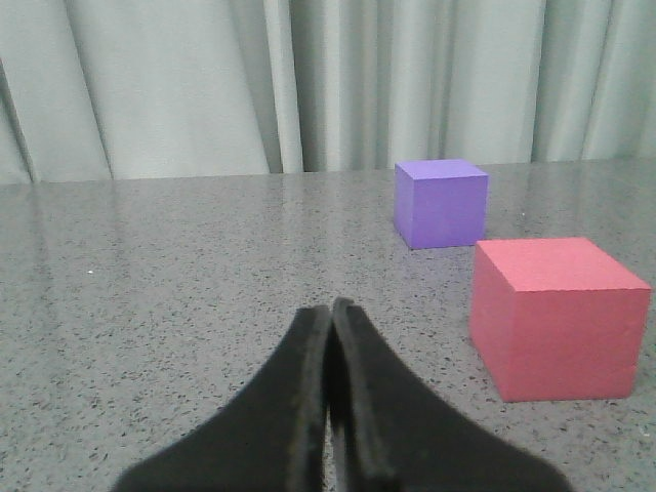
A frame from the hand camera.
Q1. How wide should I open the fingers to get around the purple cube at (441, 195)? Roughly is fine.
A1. 8 centimetres

